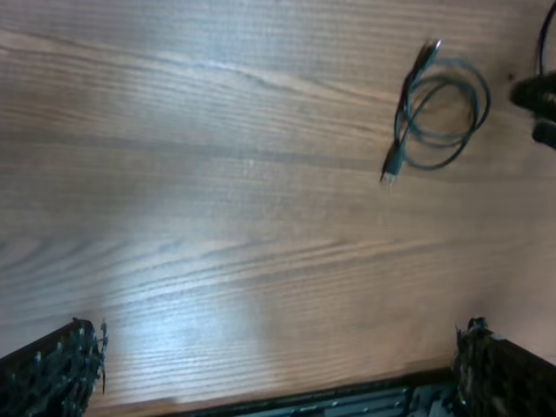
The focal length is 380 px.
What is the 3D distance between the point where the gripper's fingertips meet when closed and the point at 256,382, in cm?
38.4

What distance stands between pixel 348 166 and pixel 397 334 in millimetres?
248

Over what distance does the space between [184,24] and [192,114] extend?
7.1 centimetres

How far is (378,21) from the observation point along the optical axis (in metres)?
0.36

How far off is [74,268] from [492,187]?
0.48m

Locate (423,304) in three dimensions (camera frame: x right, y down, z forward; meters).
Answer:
(0.192, 0.126, 0.492)

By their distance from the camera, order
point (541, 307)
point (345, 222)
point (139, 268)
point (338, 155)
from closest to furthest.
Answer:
1. point (139, 268)
2. point (338, 155)
3. point (345, 222)
4. point (541, 307)

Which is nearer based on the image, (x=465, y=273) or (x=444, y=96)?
(x=444, y=96)

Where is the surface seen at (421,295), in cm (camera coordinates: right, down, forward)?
(18.6, 11.4, 48.6)

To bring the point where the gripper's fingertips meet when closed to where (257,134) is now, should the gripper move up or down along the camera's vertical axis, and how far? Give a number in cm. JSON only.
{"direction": "up", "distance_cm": 10.2}

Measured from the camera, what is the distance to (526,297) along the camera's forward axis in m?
0.56

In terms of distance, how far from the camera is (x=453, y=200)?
0.46 meters

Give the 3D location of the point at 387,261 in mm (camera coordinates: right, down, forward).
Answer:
(131, 63, 450)

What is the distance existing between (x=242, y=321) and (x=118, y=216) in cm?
17.1

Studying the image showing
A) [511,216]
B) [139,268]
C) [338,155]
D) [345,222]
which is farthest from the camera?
[511,216]

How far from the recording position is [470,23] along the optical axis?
1.287 feet

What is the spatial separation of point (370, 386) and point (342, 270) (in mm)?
184

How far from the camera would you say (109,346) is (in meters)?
0.37

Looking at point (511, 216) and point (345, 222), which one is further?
point (511, 216)

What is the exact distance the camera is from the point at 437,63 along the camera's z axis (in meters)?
0.39

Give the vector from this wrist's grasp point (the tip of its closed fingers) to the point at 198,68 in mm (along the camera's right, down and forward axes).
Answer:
(-68, -152, 224)

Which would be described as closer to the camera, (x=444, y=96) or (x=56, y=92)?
(x=56, y=92)

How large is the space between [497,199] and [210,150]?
1.227 feet

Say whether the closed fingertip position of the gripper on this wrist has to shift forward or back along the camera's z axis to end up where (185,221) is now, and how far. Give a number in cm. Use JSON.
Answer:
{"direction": "forward", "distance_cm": 25.9}

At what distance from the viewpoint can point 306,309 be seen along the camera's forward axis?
43.1cm

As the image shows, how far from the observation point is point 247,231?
37.8 cm

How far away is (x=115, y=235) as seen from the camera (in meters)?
0.34
